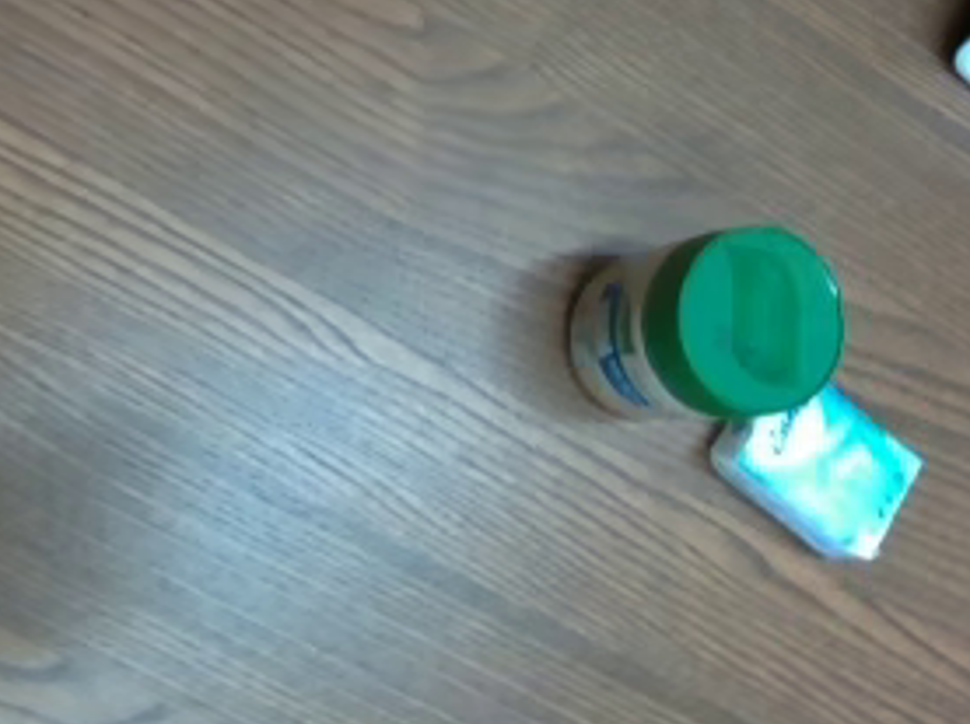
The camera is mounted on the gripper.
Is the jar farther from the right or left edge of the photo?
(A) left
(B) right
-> (A) left
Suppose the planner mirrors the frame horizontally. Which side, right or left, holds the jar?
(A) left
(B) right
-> (A) left
